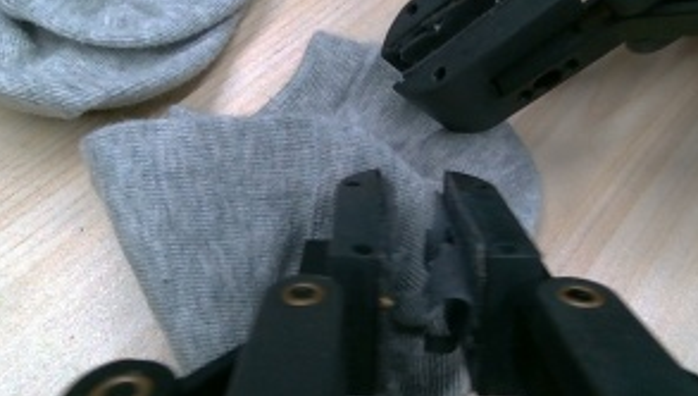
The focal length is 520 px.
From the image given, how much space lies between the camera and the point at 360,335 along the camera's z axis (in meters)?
0.074

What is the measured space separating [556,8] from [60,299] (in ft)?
0.382

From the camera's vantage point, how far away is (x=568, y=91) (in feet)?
0.467

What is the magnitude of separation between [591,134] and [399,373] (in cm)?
8.8

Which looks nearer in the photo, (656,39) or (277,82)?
(656,39)

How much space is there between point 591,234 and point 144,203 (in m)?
0.100

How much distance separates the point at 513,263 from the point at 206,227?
4.9 cm

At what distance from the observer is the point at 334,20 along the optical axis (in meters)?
0.149

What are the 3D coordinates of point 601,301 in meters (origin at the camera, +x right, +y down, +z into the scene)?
(0.032, 0.013, 0.065)

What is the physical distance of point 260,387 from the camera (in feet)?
0.179

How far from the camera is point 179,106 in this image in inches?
5.24

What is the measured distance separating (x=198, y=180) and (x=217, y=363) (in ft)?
0.109

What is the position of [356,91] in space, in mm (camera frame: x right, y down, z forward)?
(2, -26, 125)

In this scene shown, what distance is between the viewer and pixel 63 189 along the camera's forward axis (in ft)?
0.399

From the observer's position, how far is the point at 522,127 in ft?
0.448

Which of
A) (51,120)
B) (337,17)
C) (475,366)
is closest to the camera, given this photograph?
(475,366)

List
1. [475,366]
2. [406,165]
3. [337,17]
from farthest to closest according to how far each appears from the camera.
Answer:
[337,17]
[406,165]
[475,366]

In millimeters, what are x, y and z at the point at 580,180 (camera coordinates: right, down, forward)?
(59, -5, 130)

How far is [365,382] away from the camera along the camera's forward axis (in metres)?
0.074

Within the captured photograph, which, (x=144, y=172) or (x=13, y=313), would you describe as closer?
(x=144, y=172)

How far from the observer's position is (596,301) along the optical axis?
65 mm

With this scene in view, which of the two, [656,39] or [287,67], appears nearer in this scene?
[656,39]

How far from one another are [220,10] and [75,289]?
0.247 feet
